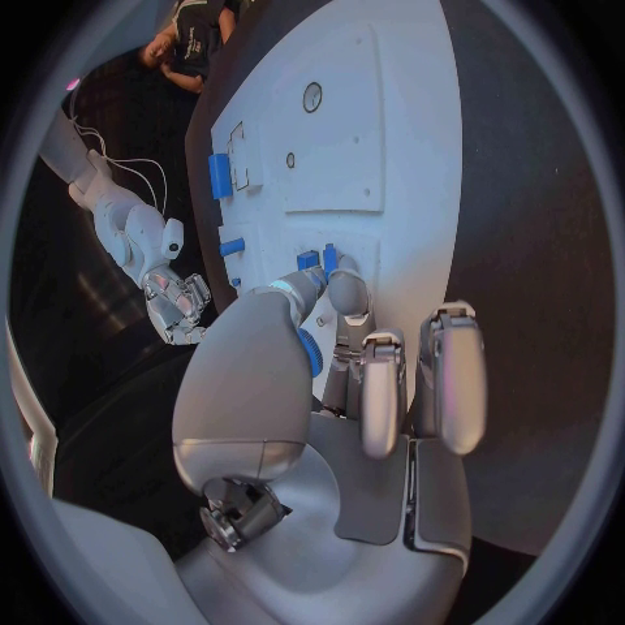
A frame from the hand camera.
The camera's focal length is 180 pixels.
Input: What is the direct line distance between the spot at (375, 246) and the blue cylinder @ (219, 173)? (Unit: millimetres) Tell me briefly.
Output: Straight line: 259 mm.
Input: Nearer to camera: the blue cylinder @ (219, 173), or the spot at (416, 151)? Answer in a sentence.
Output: That would be the spot at (416, 151).
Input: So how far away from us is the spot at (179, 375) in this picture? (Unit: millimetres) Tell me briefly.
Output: 757 mm from the camera.
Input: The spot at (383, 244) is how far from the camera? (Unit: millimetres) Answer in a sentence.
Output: It's roughly 122 mm from the lens.
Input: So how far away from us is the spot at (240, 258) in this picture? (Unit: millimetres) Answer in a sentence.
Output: It's about 278 mm away.
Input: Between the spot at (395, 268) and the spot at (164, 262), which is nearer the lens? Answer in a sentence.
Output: That's the spot at (395, 268).
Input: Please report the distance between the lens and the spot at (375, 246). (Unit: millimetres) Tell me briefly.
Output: Roughly 123 mm.
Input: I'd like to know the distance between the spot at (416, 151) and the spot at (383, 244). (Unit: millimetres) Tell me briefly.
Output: Straight line: 58 mm.
